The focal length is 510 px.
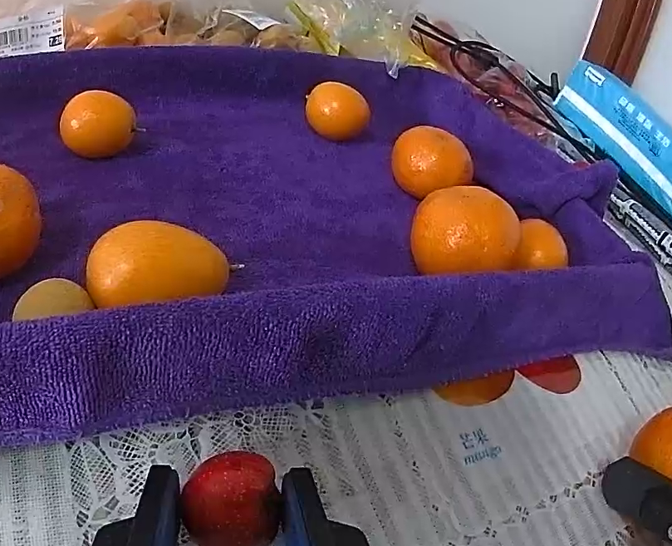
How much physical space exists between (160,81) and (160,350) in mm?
203

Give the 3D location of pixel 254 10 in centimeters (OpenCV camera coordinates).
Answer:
(-5.1, -20.3, 35.1)

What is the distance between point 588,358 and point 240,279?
6.09 inches

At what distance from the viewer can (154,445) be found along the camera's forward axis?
0.12 metres

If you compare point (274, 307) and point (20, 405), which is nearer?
point (20, 405)

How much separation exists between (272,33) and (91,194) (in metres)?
0.20

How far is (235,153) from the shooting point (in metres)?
0.24

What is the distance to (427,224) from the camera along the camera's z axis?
186 mm

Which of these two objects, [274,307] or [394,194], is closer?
[274,307]

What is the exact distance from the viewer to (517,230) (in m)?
0.19

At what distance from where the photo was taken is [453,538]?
0.13 metres

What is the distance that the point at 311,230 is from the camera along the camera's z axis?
8.11 inches

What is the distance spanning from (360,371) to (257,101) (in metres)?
0.20

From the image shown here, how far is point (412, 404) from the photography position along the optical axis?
0.526 ft

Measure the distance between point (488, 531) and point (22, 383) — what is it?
13.1cm

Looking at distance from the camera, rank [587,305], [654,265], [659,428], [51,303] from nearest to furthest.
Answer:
[51,303], [659,428], [587,305], [654,265]

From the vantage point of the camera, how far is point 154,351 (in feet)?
0.36

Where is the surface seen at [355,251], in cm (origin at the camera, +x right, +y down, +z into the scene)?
(0.8, -0.9, 20.3)

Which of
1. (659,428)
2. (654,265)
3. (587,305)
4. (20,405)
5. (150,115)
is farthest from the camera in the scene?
(150,115)

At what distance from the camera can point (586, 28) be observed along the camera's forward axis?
581 mm

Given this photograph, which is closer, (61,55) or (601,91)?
(61,55)

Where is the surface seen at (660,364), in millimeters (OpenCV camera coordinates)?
(175, 39, 228)

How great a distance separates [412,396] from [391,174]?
13.7 cm
